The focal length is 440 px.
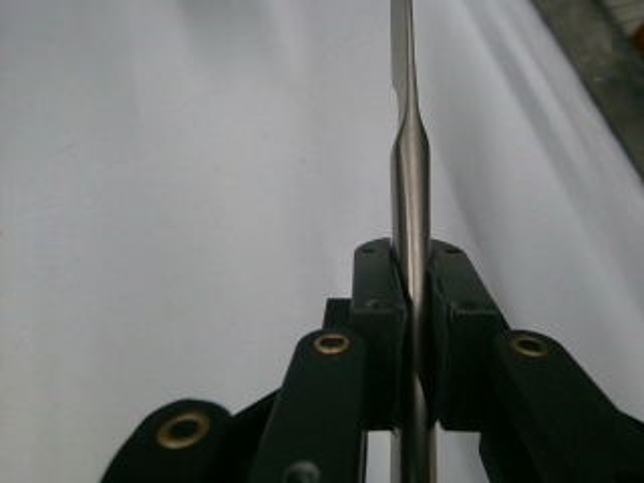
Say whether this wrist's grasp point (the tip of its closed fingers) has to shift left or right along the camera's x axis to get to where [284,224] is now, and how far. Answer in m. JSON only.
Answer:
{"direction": "left", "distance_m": 0.033}

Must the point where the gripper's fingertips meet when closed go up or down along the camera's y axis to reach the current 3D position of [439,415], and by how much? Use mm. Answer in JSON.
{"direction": "down", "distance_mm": 23}

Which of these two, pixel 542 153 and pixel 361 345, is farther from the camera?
pixel 542 153

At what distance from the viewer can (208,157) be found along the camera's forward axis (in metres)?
0.189

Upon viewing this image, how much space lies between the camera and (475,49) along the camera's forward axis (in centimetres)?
19.6

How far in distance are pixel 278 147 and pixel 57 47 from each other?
12.4 cm

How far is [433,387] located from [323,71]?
160mm

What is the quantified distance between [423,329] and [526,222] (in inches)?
4.06

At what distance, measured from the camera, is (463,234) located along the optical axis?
165 millimetres

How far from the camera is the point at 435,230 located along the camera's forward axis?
0.547 ft

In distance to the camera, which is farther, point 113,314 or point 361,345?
point 113,314

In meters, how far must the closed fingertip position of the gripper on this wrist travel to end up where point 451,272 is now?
0.025

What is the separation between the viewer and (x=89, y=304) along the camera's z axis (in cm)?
17.1

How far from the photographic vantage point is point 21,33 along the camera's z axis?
8.85 inches

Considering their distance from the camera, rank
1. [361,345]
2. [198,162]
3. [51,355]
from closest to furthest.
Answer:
[361,345] → [51,355] → [198,162]

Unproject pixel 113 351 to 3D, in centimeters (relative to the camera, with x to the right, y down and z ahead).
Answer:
(-7.4, 3.9, 16.3)

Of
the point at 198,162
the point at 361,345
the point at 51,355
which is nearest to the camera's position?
the point at 361,345

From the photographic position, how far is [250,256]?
0.171 meters

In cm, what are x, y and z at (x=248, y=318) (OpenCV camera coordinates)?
(-2.6, 2.8, 16.2)

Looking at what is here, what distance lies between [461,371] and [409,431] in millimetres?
17

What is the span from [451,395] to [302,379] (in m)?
0.028

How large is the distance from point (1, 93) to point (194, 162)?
102mm

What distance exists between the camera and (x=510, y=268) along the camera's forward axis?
0.158 meters

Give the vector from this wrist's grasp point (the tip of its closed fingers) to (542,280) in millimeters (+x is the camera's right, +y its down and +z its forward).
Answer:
(63, 6, 45)

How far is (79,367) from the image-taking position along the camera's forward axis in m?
0.163

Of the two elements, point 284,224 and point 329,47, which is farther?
point 329,47

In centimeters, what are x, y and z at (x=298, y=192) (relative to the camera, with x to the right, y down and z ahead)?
(-0.9, -2.0, 17.9)
